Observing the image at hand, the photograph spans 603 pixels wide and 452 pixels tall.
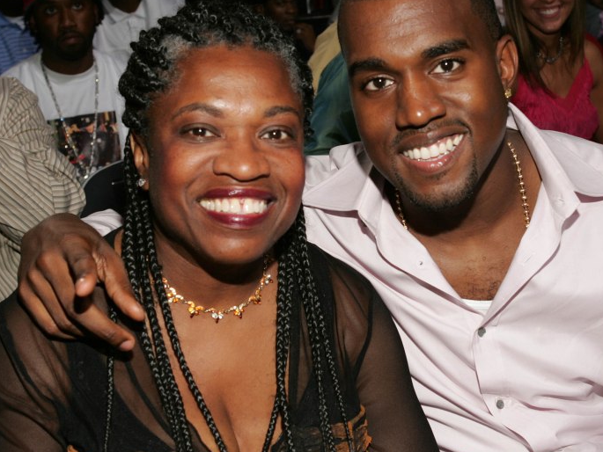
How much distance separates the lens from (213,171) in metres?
1.48

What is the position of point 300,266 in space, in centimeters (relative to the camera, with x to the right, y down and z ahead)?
(0, 8, 171)

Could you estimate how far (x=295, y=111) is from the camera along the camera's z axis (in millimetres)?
1556

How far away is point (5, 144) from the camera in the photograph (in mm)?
2551

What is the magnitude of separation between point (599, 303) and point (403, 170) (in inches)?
20.3

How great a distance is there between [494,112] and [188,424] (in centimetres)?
96

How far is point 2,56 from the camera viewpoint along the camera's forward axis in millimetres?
4995

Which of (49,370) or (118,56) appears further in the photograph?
(118,56)

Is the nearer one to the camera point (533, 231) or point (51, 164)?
point (533, 231)

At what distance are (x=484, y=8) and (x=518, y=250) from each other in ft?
1.93

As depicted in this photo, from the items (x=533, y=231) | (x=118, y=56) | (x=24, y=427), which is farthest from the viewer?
(x=118, y=56)

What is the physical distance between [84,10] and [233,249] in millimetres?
2947

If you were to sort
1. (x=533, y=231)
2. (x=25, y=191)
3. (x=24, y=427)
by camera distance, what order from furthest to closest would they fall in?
(x=25, y=191) → (x=533, y=231) → (x=24, y=427)

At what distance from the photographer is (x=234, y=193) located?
1.48 meters

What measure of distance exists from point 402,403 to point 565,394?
401 mm

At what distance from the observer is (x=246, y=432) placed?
5.24ft

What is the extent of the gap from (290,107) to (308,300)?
0.39m

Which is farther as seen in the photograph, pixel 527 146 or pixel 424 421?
pixel 527 146

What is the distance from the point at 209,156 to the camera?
1.48 meters

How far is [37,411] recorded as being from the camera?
148 cm

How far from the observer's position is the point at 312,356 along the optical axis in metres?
1.64

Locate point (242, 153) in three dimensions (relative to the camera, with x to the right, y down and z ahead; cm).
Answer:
(-10, -13, 148)

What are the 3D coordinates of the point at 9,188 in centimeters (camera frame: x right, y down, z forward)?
(-85, -11, 250)
